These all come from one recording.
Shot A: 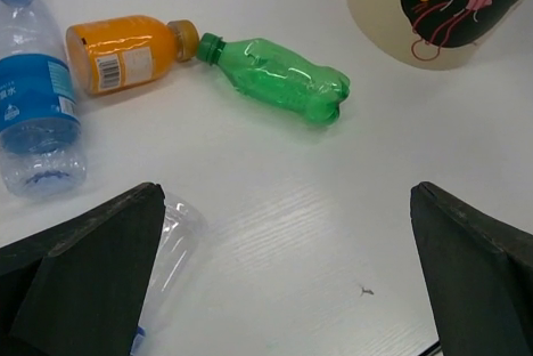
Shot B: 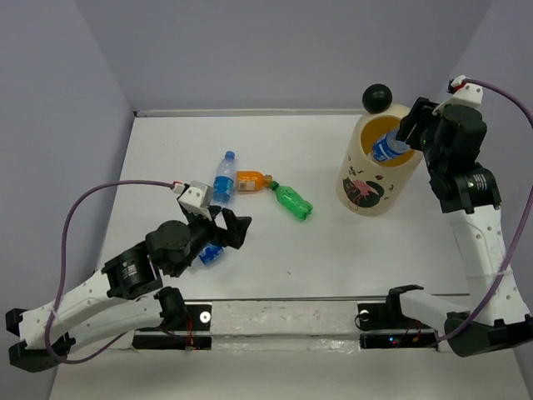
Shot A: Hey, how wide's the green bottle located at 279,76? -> about 5.9 centimeters
